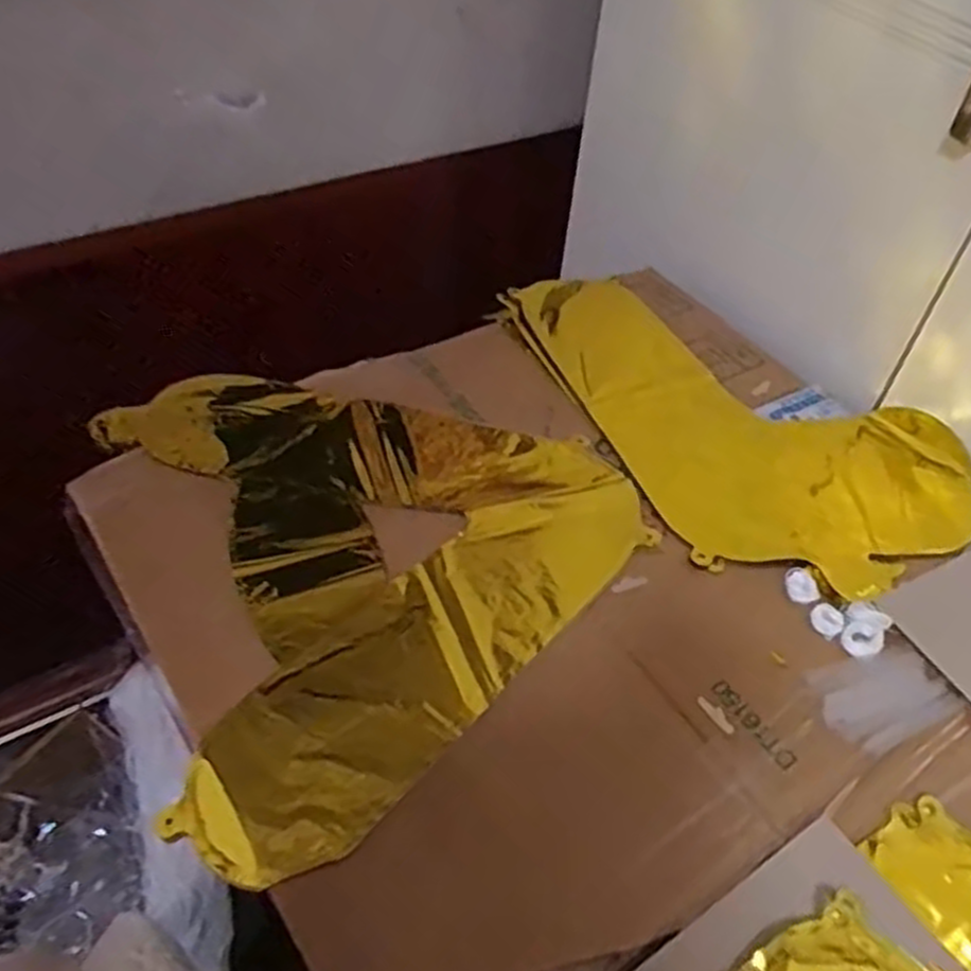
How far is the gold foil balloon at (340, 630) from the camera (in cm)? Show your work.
Opposite edges: (103, 448), (592, 451)
Actual span ≈ 33.7 cm
Span in the image = sqrt((592 - 103)^2 + (451 - 448)^2) = 489 px
Focal length ≈ 850 px
Depth = focal length * actual span / span in the image = 850 * 33.7 / 489 = 58.6 cm
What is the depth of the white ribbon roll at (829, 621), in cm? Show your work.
Opposite edges: (811, 609), (842, 631)
Actual span ≈ 2.5 cm
Span in the image = sqrt((842 - 811)^2 + (631 - 609)^2) = 38 px
Depth = focal length * actual span / span in the image = 850 * 2.5 / 38 = 55.9 cm
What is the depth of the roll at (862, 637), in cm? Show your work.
Opposite edges: (839, 639), (884, 639)
Actual span ≈ 2.9 cm
Span in the image = 884 - 839 = 45 px
Depth = focal length * actual span / span in the image = 850 * 2.9 / 45 = 54.8 cm
